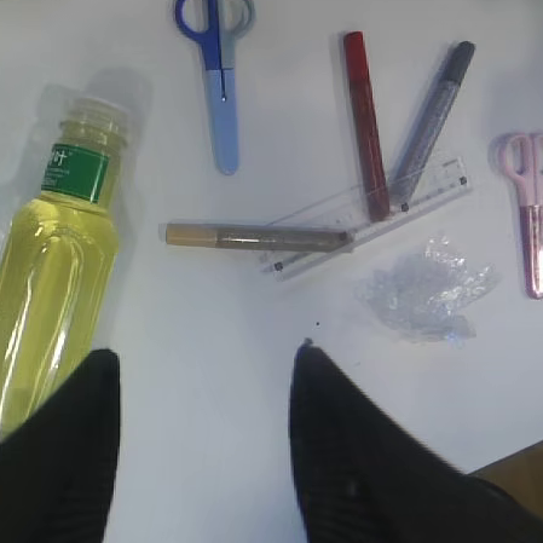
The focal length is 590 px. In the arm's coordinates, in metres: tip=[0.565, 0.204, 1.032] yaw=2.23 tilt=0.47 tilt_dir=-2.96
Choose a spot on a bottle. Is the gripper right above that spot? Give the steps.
Bottle: at (35, 330)
Spot straight below the gripper: (108, 299)
Offset right in the image ≈ -0.041 m
Offset up in the image ≈ -0.011 m
Image right, in the arm's axes = (cos(yaw), sin(yaw)) = (cos(2.23), sin(2.23)) = (-0.612, 0.790)
Image up, in the arm's axes = (-sin(yaw), cos(yaw)) = (-0.790, -0.612)
Move = offset right * image right + offset up * image up = -0.041 * (-0.612, 0.790) + (-0.011) * (-0.790, -0.612) = (0.034, -0.026) m
Target = tip + move = (0.565, 0.204) + (0.034, -0.026) = (0.599, 0.178) m
Distance to move = sqrt(0.034^2 + (-0.026)^2) = 0.043 m
Lined up (within 0.02 m)? 0.043 >= 0.02, so no
